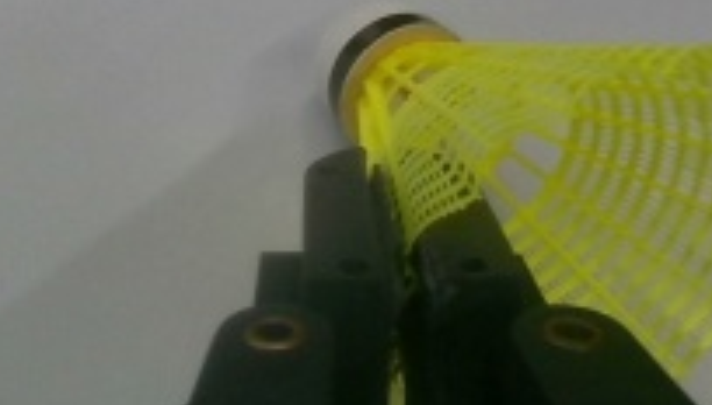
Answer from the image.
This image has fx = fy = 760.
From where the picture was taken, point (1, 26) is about 145 mm away.
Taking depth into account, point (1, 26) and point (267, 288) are 95 mm apart.
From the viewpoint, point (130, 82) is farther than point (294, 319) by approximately 72 mm.
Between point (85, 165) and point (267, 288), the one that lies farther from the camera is point (85, 165).
